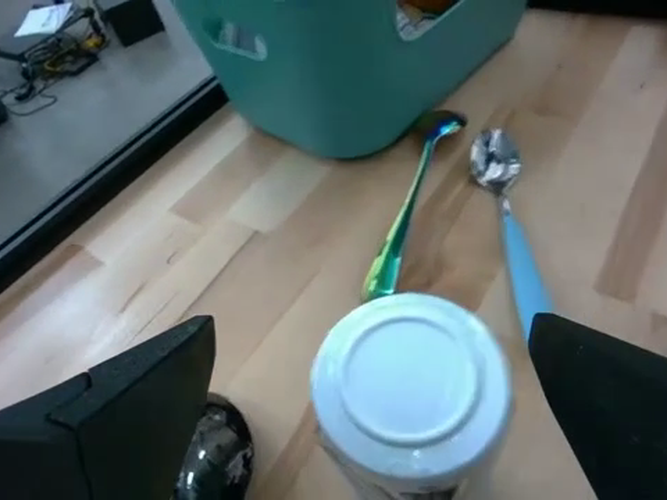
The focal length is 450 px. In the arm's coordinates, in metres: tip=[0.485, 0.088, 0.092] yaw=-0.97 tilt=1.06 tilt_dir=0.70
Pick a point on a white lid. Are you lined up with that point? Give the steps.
White lid: at (412, 374)
Going straight down, the gripper lands at: (374, 332)
Error right in the picture ~ 0.008 m
Error up in the picture ~ -0.011 m
Picture right, in the arm's axes = (cos(yaw), sin(yaw)) = (cos(-0.97), sin(-0.97)) = (0.565, -0.825)
Picture up, in the arm's axes = (-sin(yaw), cos(yaw)) = (0.825, 0.565)
Move = error right * picture right + error up * picture up = 0.008 * (0.565, -0.825) + (-0.011) * (0.825, 0.565) = (-0.005, -0.013) m
Target = tip + move = (0.485, 0.088) + (-0.005, -0.013) = (0.480, 0.075) m
Distance to move = sqrt((-0.005)**2 + (-0.013)**2) = 0.014 m
Lined up (within 0.02 m)? 0.014 < 0.02, so yes
